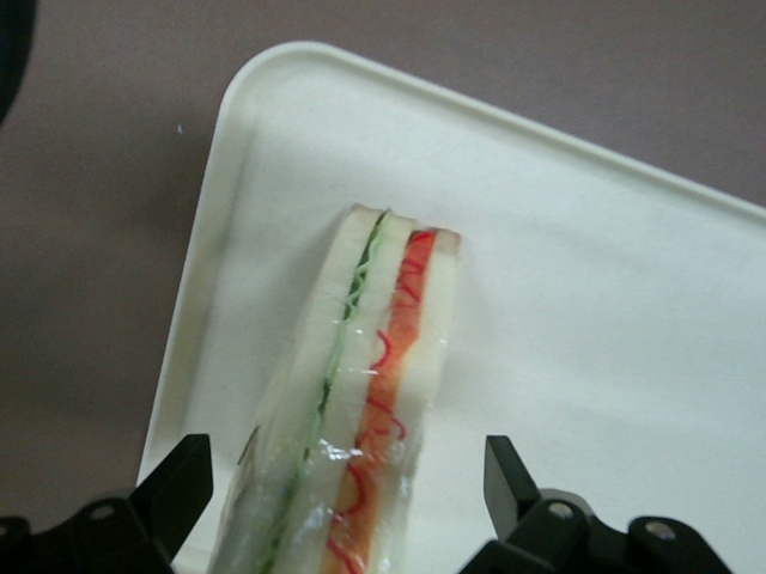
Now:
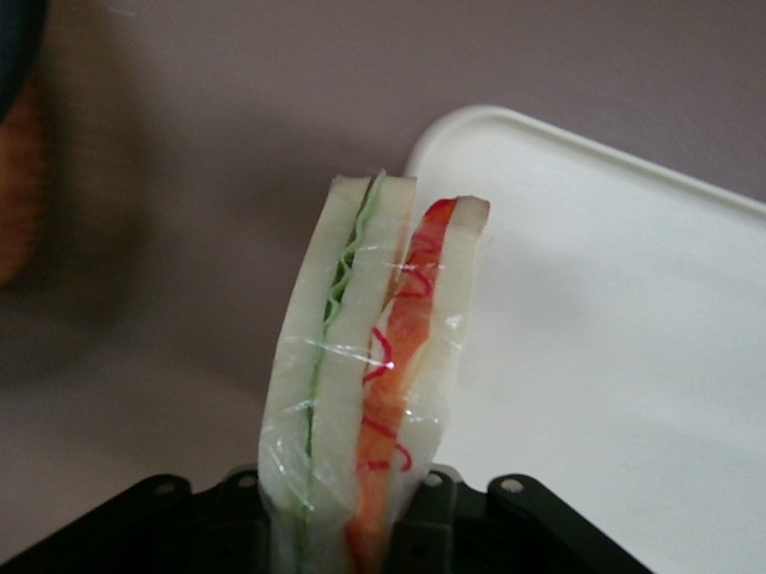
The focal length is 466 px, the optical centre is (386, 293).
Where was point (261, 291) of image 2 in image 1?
[53, 285]
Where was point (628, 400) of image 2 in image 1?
[496, 371]
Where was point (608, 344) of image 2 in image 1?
[468, 313]
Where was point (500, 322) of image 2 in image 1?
hidden
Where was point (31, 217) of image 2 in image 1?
out of view
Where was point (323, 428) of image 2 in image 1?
moved
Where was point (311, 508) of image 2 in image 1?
moved
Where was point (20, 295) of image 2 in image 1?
out of view
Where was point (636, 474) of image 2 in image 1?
hidden
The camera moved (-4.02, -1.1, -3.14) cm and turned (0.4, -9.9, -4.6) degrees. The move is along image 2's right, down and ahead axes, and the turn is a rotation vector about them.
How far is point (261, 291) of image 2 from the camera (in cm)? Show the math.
Same point in image 1: (53, 285)
Lens distortion: small
Without the rotation = (53, 285) rotated by (-0.4, 9.9, 4.6) degrees = (164, 268)
Shift in x = 164 - 261 = -97 px
Pixels from centre = 164 - 386 = -222 px
Depth = (focal length · move right - pixels from centre · move ahead) / shift = (466 · (-4.02) - (-222) · (-3.14)) / (-97) = (-1873.32 - 697.08) / (-97) = -2570.4 / (-97) = 26.5 cm
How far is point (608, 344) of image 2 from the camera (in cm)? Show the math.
Same point in image 1: (468, 313)
Lens distortion: small
Without the rotation = (468, 313) rotated by (-0.4, 9.9, 4.6) degrees = (552, 327)
Shift in x = 552 - 608 = -56 px
Pixels from centre = 552 - 386 = 166 px
Depth = (focal length · move right - pixels from centre · move ahead) / shift = (466 · (-4.02) - 166 · (-3.14)) / (-56) = (-1873.32 - (-521.24)) / (-56) = -1352.08 / (-56) = 24.1 cm
